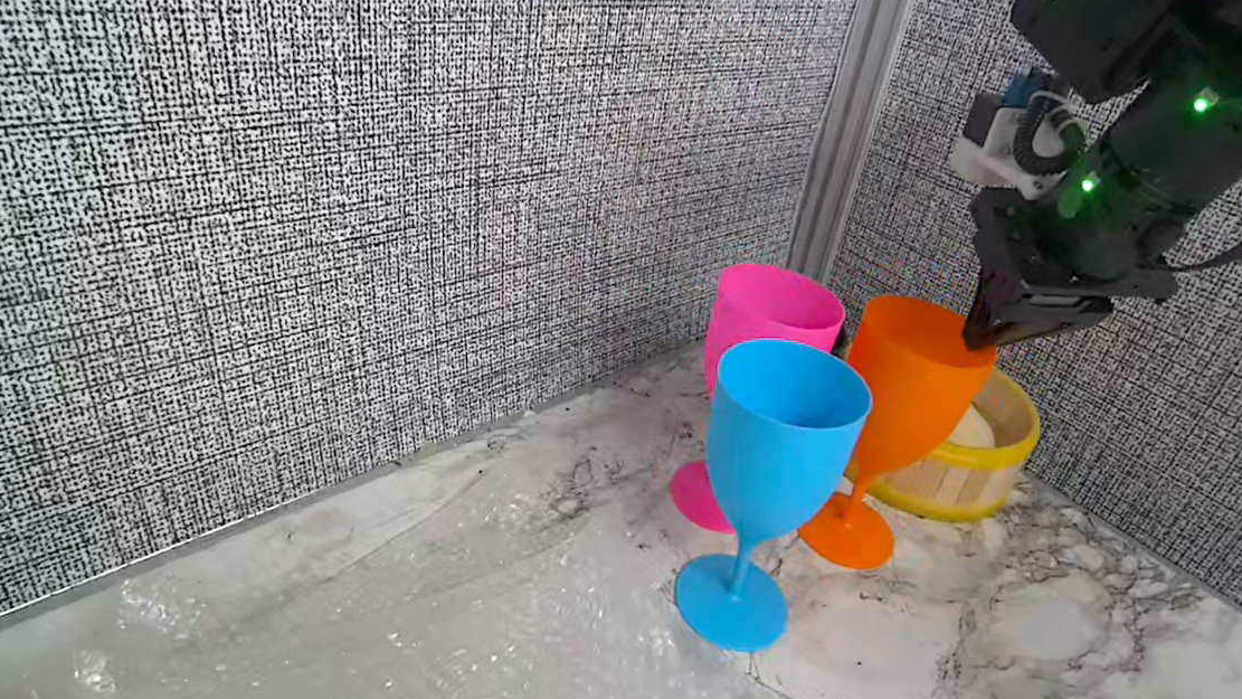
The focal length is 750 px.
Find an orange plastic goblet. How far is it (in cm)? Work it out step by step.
Pixel: (913, 360)
Opposite edges: (838, 565), (941, 307)
Span in the image = √((941 − 838)² + (565 − 307)²) = 278 px
Real span ≈ 18.1 cm
Depth = focal length × real span / span in the image = 750 × 18.1 / 278 = 48.8 cm
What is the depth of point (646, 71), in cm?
58.6
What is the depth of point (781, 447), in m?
0.377
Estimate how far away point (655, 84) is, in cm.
59.8
